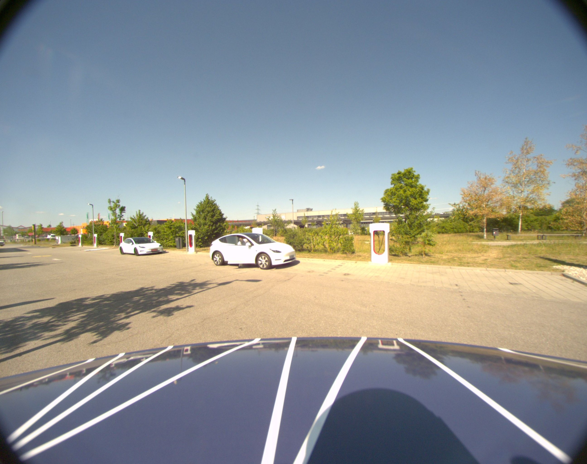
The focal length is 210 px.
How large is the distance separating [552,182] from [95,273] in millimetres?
34710

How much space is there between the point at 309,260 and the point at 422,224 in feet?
25.7

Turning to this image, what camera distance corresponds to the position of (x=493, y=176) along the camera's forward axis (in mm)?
18365

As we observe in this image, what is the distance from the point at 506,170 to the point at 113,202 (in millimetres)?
43068

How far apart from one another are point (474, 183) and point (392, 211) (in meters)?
12.0

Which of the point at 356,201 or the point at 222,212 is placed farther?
the point at 356,201

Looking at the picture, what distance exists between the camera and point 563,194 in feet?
56.7

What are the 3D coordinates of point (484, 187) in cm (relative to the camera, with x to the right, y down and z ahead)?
(1748, -429, 1898)

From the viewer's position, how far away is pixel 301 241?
13.6 metres

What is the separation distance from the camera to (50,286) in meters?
7.21

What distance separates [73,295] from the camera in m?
6.06

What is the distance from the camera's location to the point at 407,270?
822 cm

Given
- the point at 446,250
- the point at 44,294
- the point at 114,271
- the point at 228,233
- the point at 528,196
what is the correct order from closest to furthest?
the point at 44,294, the point at 114,271, the point at 446,250, the point at 528,196, the point at 228,233

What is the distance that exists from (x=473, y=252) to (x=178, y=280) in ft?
48.3

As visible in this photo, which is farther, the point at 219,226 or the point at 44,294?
the point at 219,226

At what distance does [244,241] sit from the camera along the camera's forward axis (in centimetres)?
1045

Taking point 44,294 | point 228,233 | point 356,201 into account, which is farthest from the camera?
point 228,233

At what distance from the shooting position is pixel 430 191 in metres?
13.4

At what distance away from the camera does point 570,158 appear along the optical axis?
56.9 feet

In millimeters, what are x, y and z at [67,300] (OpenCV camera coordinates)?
(-6105, 1784, 5549)

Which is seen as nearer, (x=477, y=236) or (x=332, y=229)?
(x=332, y=229)

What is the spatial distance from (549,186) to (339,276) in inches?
1000

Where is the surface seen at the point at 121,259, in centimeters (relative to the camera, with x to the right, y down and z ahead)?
(-1260, 180, 1503)
